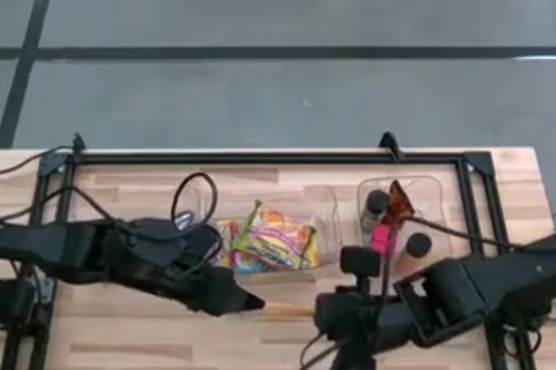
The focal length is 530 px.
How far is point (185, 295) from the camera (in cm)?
71.0
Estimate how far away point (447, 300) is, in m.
0.58
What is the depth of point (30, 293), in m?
0.93
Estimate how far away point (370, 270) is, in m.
0.73
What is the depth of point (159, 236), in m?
0.63
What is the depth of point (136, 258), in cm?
61.7
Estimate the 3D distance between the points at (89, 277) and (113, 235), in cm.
5.8
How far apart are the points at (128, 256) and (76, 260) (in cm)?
7.2
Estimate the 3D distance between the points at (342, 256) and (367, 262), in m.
0.04
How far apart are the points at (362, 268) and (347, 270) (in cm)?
2.1
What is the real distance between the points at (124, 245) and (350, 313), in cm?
27.3
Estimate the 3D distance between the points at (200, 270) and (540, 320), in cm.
59.3
